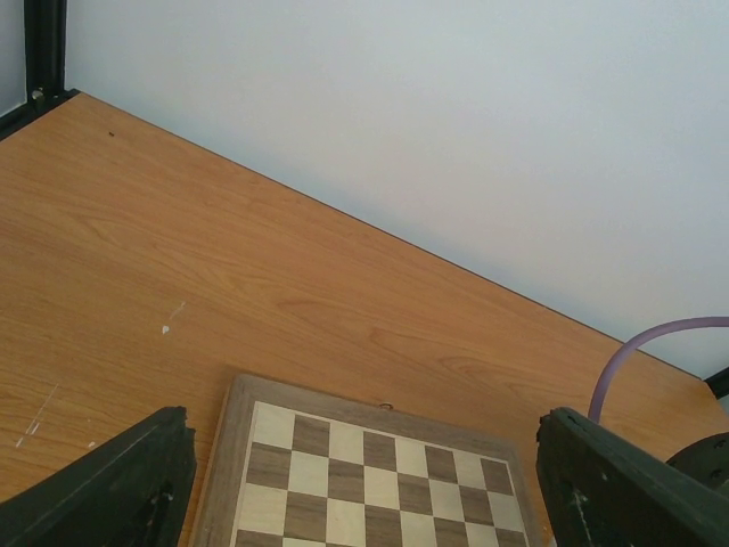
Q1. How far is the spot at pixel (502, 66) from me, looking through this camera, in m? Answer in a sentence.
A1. In this image, the depth of the spot at pixel (502, 66) is roughly 0.509 metres.

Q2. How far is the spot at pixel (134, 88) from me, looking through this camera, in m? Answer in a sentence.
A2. In this image, the depth of the spot at pixel (134, 88) is roughly 0.556 metres.

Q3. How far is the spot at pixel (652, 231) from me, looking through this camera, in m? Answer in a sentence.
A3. In this image, the depth of the spot at pixel (652, 231) is roughly 0.639 metres.

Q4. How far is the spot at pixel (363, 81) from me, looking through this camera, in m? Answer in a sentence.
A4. In this image, the depth of the spot at pixel (363, 81) is roughly 0.531 metres.

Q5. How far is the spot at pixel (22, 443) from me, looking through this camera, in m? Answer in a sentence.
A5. In this image, the depth of the spot at pixel (22, 443) is roughly 0.280 metres.

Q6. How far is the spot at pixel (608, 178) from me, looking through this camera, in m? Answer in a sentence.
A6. In this image, the depth of the spot at pixel (608, 178) is roughly 0.589 metres.

